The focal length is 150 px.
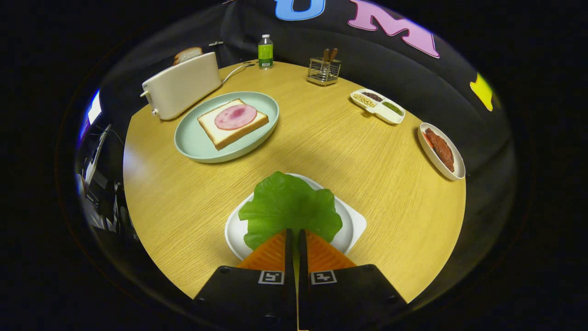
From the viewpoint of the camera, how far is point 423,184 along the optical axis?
22.0 cm

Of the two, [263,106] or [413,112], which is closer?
[263,106]

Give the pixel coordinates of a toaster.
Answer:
(181, 87)

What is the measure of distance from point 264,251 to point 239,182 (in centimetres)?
12.9

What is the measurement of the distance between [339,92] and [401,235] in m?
0.433

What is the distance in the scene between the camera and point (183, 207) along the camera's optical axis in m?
0.171

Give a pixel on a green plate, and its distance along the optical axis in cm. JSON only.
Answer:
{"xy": [202, 146], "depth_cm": 22.1}

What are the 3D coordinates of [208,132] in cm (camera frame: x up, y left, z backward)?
(7.8, 15.6, -22.1)

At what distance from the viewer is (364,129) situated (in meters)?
0.284

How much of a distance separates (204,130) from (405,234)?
0.393 meters

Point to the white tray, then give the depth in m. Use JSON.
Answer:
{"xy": [353, 227], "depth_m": 0.167}

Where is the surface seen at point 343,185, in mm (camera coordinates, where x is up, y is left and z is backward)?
(-24, -65, -210)

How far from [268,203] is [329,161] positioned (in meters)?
0.123

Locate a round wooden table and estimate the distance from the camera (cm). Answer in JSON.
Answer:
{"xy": [322, 152], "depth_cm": 24.1}

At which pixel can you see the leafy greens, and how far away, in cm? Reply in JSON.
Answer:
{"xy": [287, 207], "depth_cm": 16.1}

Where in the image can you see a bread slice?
(187, 55)

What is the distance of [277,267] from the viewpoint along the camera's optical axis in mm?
79

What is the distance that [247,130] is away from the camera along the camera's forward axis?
23.6cm

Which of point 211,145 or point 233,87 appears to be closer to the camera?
point 211,145

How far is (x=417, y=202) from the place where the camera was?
19.9 centimetres

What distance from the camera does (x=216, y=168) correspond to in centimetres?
21.1

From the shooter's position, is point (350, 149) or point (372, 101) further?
point (372, 101)

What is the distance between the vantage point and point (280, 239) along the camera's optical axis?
122 millimetres
